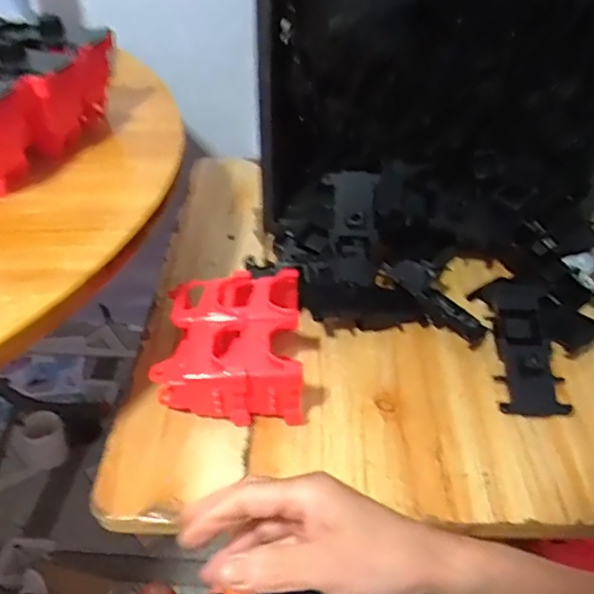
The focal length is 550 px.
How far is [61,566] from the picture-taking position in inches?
37.29

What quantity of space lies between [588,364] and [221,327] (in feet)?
1.315

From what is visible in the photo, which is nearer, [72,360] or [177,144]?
[177,144]

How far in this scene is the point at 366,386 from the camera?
0.575 meters

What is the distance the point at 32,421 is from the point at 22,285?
2.454 ft

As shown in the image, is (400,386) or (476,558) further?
(400,386)

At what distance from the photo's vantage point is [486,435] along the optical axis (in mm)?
533

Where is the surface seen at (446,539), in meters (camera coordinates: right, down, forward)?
(0.081, 0.131, 0.297)

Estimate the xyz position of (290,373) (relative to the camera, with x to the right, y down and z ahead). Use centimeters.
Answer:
(-0.6, 6.9, 49.2)

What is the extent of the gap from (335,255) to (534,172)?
0.342 m

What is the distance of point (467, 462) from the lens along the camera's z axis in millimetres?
510

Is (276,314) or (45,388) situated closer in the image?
(276,314)

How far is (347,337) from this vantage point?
2.048 feet

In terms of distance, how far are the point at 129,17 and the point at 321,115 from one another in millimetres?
462

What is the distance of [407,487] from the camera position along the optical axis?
49.1 centimetres

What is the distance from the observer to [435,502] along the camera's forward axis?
1.580 feet

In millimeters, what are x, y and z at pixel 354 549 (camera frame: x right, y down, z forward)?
(29, 129, 280)

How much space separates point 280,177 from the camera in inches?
28.87

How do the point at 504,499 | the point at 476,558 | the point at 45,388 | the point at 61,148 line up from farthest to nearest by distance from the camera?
the point at 45,388 → the point at 61,148 → the point at 504,499 → the point at 476,558

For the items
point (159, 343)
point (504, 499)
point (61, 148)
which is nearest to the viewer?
point (504, 499)

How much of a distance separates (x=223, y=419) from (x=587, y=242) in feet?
1.521

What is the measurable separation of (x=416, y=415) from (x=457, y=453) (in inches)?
2.13

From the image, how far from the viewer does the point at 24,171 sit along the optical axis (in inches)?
19.86
